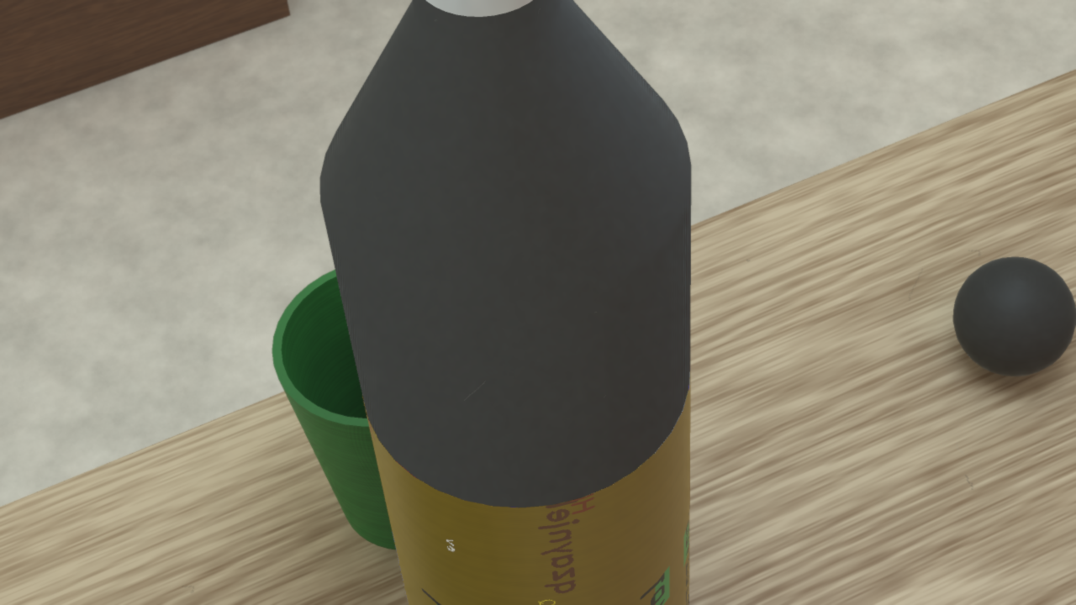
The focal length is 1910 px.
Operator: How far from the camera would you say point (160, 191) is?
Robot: 204.9 cm
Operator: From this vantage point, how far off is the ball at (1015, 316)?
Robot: 65.9 cm
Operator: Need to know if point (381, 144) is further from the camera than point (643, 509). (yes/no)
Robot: No
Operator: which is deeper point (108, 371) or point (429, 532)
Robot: Point (108, 371)
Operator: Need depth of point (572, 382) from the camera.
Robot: 44.6 cm
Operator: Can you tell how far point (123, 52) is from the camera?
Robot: 213.8 cm
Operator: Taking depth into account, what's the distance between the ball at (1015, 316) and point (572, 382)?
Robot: 26.6 cm
